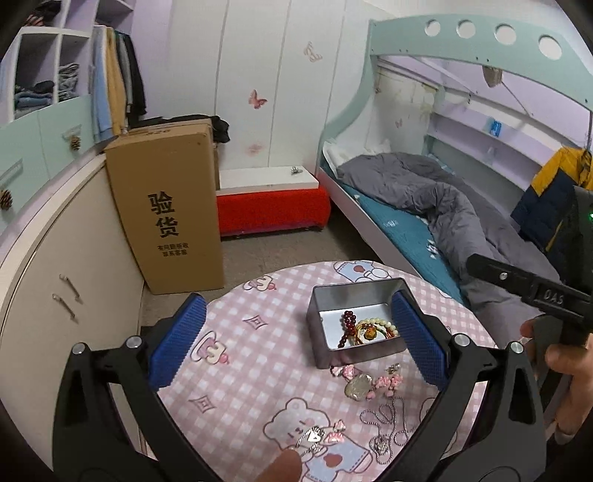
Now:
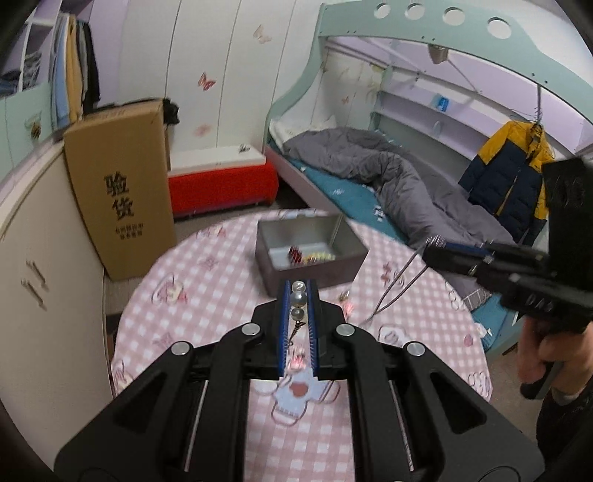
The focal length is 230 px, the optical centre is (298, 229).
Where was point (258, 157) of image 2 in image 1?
[311, 181]
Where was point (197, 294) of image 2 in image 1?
[240, 358]
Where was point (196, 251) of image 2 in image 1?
[242, 307]
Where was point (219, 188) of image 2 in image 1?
[269, 211]
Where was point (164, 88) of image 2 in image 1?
[213, 105]
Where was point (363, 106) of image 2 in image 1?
[417, 129]
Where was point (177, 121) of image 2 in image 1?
[227, 140]
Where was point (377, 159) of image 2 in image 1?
[432, 190]
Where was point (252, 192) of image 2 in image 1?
[304, 216]
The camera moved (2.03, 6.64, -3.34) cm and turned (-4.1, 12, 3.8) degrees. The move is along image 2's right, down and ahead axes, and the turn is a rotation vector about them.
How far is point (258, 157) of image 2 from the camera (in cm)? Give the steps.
In image 1: (311, 181)
Lens distortion: small
Without the rotation = (311, 181) rotated by (4.1, -12, -3.8) degrees = (258, 164)
Parallax in y = 164 - 157 = 7 px, too small to triangulate
Estimated depth ≈ 146.2 cm
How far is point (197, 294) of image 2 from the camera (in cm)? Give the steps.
In image 1: (240, 358)
Lens distortion: too large to triangulate
Estimated depth ≈ 28.3 cm
